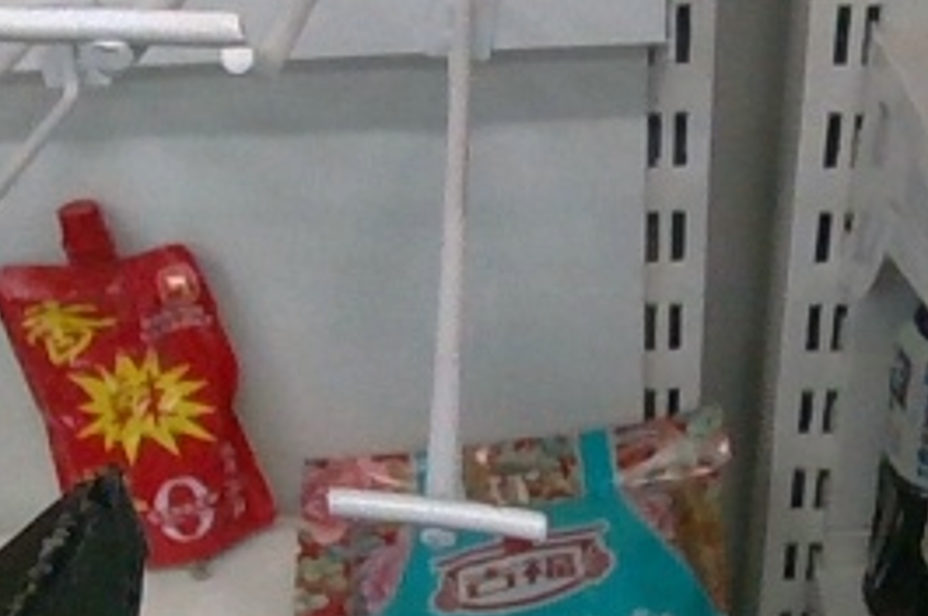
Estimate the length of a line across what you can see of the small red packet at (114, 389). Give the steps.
Physical span ≈ 8.8 cm
Edges: (42, 416), (230, 348)
Span in the image = √((230 − 42)² + (416 − 348)²) = 200 px
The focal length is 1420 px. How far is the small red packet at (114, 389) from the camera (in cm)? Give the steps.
Distance from the camera = focal length × physical span / span in the image = 1420 × 8.8 / 200 = 62.5 cm
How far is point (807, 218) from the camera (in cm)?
63.0
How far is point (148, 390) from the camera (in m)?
0.617
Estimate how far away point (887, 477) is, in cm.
66.0
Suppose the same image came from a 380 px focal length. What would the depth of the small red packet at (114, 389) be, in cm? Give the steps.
Distance from the camera = focal length × physical span / span in the image = 380 × 8.8 / 200 = 16.7 cm
